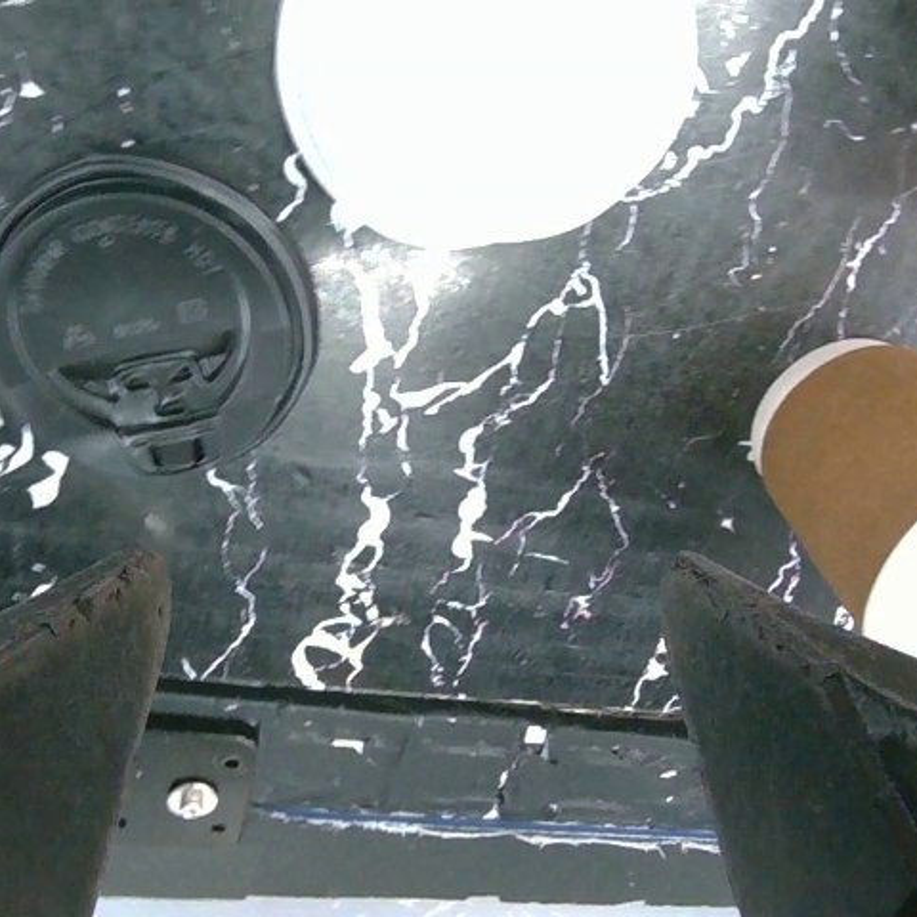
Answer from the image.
> Which side of the round white plastic lid seen at (486,96) needs a block so the flat black plastic lid seen at (148,316) can't slide sideways into it, right or left, from the camera's view?
left
> To lose sight of the flat black plastic lid seen at (148,316) as quickly as possible by panning, which way should the camera go, left or right?
right
